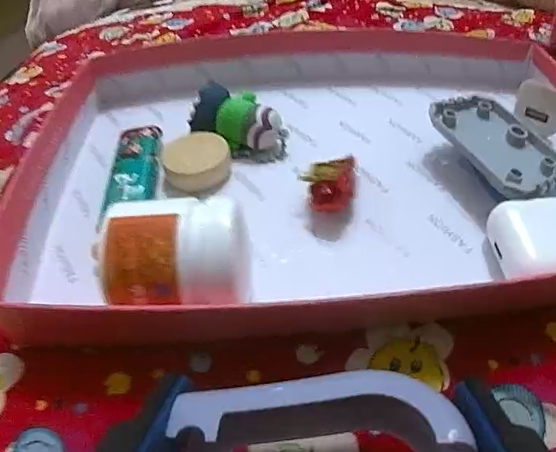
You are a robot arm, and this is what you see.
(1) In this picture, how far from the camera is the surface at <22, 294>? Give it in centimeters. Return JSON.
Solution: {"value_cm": 15.5}
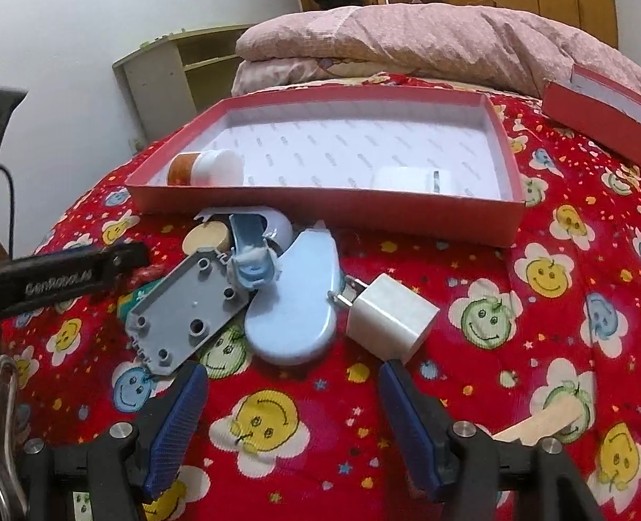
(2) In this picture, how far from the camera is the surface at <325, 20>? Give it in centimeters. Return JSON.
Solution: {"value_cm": 67.9}
